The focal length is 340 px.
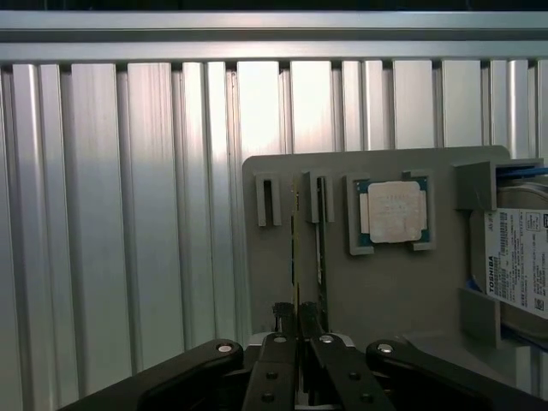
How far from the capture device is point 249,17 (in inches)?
9.76

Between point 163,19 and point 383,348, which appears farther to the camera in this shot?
point 163,19

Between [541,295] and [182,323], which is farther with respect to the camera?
[182,323]

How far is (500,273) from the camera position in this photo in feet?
0.722

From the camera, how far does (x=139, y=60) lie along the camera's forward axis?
0.806 ft

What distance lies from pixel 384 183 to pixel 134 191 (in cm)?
18.0

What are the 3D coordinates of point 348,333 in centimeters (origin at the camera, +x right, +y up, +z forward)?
(5.6, -9.2, 25.1)

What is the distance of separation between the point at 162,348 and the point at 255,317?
74 mm

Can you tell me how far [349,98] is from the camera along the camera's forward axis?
256mm

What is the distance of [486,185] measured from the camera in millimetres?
222

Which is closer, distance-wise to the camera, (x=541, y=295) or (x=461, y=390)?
(x=461, y=390)

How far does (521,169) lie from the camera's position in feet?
0.696

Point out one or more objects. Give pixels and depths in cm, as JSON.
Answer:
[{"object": "hard drive", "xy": [515, 266], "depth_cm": 20.7}, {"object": "square processor chip", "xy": [394, 211], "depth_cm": 23.9}]

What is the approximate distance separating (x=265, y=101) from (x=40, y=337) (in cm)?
24.0

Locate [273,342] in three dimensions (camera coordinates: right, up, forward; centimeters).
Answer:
(0.0, -4.1, 10.3)

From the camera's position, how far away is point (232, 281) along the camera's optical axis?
252 millimetres

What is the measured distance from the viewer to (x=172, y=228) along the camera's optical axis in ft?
0.816

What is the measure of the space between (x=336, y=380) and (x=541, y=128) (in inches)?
11.59
